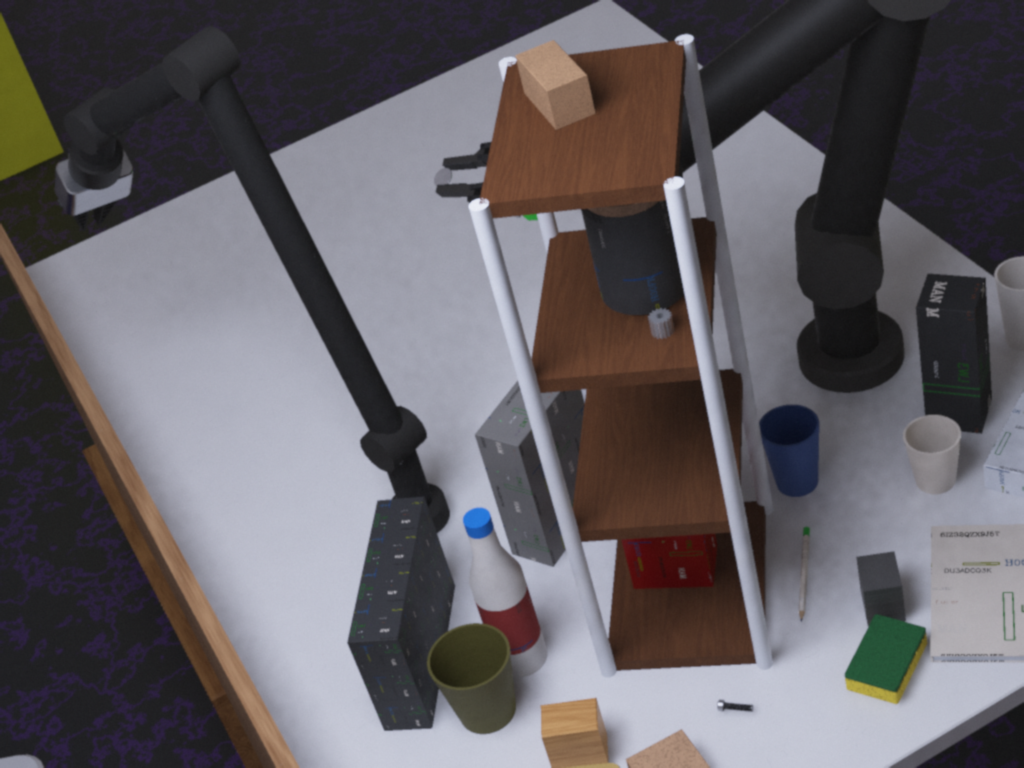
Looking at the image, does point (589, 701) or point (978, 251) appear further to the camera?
point (978, 251)

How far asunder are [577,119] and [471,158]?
19.75 inches

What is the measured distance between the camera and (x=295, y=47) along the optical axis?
4.693 m

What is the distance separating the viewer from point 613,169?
1.588 meters

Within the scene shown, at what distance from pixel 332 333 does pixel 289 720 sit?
0.444 meters

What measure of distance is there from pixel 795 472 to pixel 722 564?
0.472 ft

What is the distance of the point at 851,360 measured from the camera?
225.3cm

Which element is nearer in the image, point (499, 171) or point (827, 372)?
point (499, 171)

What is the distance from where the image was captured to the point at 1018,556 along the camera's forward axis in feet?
6.544

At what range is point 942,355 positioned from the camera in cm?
209.8

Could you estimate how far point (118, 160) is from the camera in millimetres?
2175

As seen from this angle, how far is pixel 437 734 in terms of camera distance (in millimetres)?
1997

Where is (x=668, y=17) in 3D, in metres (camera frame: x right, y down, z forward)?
(0.382, -0.895, 4.406)

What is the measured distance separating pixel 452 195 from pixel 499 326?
38.9 cm

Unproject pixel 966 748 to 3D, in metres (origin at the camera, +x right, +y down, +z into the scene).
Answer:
(0.674, 0.541, 2.676)

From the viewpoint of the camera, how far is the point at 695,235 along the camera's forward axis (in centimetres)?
184.1

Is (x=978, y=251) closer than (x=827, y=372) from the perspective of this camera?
No
